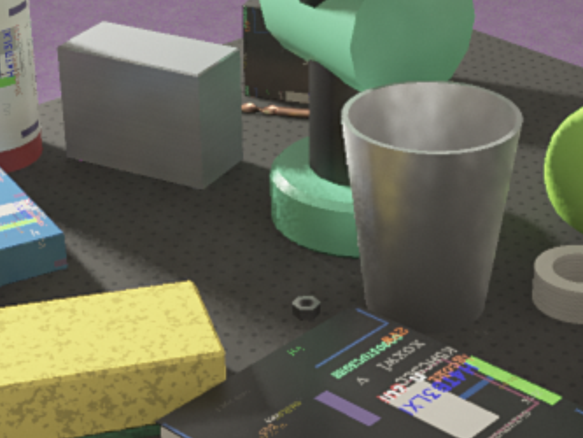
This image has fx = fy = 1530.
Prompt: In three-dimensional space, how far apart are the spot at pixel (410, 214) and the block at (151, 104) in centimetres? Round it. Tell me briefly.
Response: Best guess: 23 centimetres.

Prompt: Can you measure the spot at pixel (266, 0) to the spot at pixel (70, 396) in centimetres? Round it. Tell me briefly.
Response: roughly 27 centimetres

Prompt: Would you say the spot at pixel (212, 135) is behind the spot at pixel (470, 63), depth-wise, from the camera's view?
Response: no

